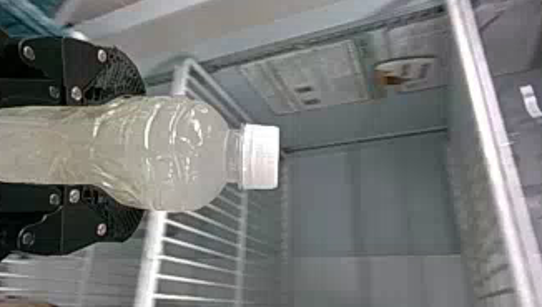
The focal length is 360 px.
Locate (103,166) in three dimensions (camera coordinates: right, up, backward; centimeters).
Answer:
(-6.6, -0.5, -14.0)

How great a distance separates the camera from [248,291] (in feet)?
1.619

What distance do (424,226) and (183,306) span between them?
0.390 metres

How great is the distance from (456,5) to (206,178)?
10.34 inches

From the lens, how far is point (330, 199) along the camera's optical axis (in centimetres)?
64.1

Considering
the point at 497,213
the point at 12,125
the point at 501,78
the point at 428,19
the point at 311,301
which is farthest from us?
the point at 311,301

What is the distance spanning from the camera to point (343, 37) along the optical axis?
1.274 ft

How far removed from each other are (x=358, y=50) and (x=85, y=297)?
564 mm

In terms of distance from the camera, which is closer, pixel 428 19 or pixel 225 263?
pixel 428 19

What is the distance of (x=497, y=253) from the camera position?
29.8 cm

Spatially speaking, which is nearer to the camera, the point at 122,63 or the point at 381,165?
the point at 122,63

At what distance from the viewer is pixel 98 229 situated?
0.486 feet

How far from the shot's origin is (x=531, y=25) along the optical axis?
365mm

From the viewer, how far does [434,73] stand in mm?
438

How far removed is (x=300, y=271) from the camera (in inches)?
23.81

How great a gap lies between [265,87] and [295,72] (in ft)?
0.171

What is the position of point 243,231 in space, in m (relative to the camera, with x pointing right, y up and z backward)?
(-0.037, -0.105, -0.489)

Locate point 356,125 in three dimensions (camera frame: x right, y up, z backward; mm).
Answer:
(136, 45, -578)

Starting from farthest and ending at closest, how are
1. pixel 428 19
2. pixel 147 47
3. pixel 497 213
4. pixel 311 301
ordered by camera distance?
1. pixel 311 301
2. pixel 147 47
3. pixel 428 19
4. pixel 497 213

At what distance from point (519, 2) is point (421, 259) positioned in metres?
0.362

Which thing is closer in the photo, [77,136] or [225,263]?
[77,136]

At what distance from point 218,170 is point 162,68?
1.089ft

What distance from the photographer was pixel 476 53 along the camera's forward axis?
0.275 m
